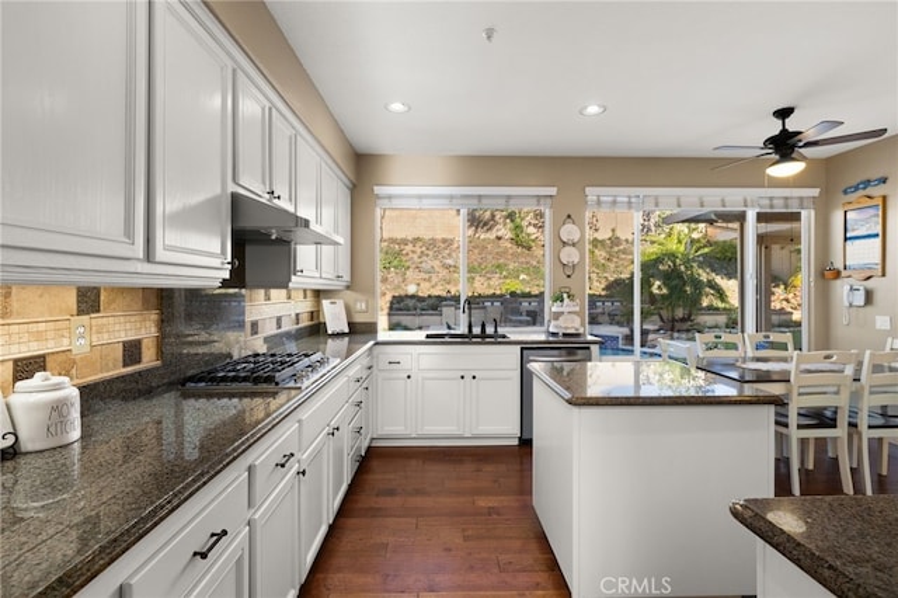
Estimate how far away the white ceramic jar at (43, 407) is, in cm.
113.1
